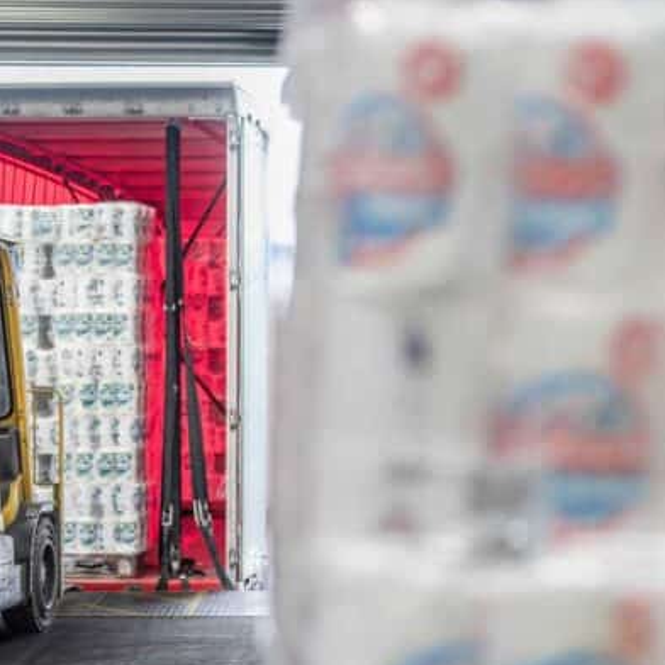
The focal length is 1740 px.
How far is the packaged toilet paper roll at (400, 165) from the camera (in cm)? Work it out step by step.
Endpoints: (409, 7), (409, 289)
Actual span: about 34.0 cm
Apparent span = 289 - 7 = 282 px
Distance = focal length * actual span / apparent span = 1740 * 34.0 / 282 = 209.8 cm
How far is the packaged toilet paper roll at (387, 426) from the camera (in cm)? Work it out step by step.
Endpoints: (399, 296), (399, 537)
Actual span: about 29.4 cm
Apparent span = 537 - 296 = 241 px
Distance = focal length * actual span / apparent span = 1740 * 29.4 / 241 = 212.3 cm
